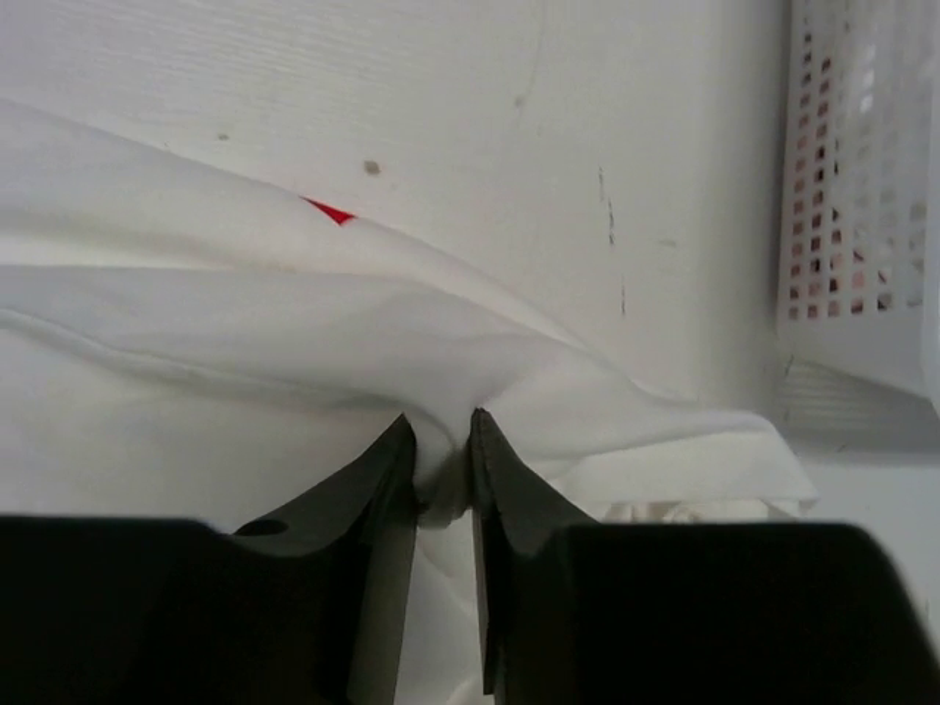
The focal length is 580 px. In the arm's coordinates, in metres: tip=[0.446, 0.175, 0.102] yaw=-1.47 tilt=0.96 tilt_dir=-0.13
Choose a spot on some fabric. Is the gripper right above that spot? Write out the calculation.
Fabric: at (213, 337)
Spot straight below the gripper: (388, 408)
Gap right in the picture: about -0.061 m
Gap up in the picture: about 0.024 m
Picture right, in the arm's axes = (cos(yaw), sin(yaw)) = (cos(-1.47), sin(-1.47)) = (0.101, -0.995)
Picture up, in the arm's axes = (-sin(yaw), cos(yaw)) = (0.995, 0.101)
Move = gap right * picture right + gap up * picture up = -0.061 * (0.101, -0.995) + 0.024 * (0.995, 0.101) = (0.018, 0.063) m
New position = tip + move = (0.446, 0.175) + (0.018, 0.063) = (0.464, 0.238) m
Length of the move = sqrt(0.018^2 + 0.063^2) = 0.066 m
Lined up (within 0.02 m)? 0.066 >= 0.02, so no
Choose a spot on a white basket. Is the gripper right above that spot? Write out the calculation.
White basket: at (859, 263)
Spot straight below the gripper: (388, 408)
Gap right in the picture: about 0.182 m
Gap up in the picture: about 0.061 m
Picture right, in the arm's axes = (cos(yaw), sin(yaw)) = (cos(-1.47), sin(-1.47)) = (0.101, -0.995)
Picture up, in the arm's axes = (-sin(yaw), cos(yaw)) = (0.995, 0.101)
Move = gap right * picture right + gap up * picture up = 0.182 * (0.101, -0.995) + 0.061 * (0.995, 0.101) = (0.079, -0.175) m
New position = tip + move = (0.446, 0.175) + (0.079, -0.175) = (0.525, 0.000) m
Length of the move = sqrt(0.079^2 + (-0.175)^2) = 0.192 m
Lined up (within 0.02 m)? 0.192 >= 0.02, so no
